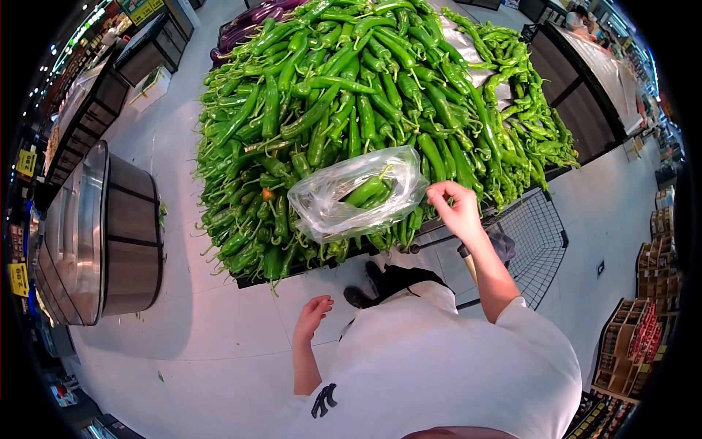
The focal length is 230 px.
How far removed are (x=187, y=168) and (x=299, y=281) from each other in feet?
4.840

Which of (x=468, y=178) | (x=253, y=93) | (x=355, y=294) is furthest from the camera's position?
(x=355, y=294)

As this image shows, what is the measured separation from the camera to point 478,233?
34.7cm

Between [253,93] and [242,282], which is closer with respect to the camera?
[253,93]

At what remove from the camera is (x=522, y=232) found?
108.8 centimetres

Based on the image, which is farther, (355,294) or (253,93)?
(355,294)

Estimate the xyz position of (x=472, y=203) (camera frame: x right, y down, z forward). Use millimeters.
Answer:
(211, -23, 342)

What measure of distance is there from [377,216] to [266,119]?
316 millimetres

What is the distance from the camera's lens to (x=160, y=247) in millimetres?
1545

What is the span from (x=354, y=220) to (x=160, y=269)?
214.5 centimetres

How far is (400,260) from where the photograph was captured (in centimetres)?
157.5

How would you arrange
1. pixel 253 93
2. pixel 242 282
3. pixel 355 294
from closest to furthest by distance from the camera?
pixel 253 93 < pixel 242 282 < pixel 355 294

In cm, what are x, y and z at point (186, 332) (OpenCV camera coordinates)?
(-139.7, 99.2, 137.3)

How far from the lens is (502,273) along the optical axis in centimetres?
34.5

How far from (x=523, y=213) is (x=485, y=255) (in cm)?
112.3

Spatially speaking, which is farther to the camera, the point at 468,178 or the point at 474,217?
the point at 468,178

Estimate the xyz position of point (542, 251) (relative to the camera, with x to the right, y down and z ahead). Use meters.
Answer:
(1.224, 0.214, 1.009)

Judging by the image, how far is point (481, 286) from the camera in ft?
1.230

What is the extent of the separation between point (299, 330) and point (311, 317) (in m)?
0.046

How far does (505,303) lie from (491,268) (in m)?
0.105

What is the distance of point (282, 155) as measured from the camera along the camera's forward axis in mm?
499

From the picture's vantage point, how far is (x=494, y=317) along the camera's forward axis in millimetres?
373

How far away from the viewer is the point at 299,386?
406 millimetres
